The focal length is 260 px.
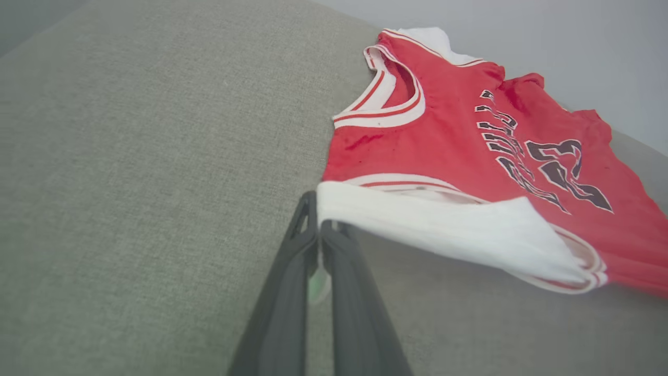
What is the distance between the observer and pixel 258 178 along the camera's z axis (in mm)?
186

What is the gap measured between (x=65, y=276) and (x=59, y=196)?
0.051 m

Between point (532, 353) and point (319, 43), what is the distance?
1.165 feet

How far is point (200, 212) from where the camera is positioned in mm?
166

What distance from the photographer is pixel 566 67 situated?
54.1 centimetres

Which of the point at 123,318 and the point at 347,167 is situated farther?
the point at 347,167

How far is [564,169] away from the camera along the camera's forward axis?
280 mm

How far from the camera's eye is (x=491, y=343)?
0.175 meters

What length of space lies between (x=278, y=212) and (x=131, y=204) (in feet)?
0.299

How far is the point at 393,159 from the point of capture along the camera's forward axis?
22.6cm

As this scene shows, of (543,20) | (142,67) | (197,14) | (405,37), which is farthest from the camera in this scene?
(543,20)

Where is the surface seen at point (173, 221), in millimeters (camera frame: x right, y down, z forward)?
(-100, 26, 159)

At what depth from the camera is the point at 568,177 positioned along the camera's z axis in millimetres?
274

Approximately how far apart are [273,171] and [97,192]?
0.364ft

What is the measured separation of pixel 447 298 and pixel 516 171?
161mm

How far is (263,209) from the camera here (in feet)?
0.580

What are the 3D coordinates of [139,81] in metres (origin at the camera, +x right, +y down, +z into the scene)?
(-0.161, -0.082, 0.208)

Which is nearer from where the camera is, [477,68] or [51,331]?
[51,331]

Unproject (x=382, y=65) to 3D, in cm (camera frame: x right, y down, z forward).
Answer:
(5.8, -13.4, 29.9)

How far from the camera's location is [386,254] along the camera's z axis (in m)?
0.186

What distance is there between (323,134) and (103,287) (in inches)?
6.96

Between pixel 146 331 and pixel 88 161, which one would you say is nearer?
pixel 146 331

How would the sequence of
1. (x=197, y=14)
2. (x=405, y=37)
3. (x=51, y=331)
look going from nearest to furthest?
(x=51, y=331) < (x=197, y=14) < (x=405, y=37)
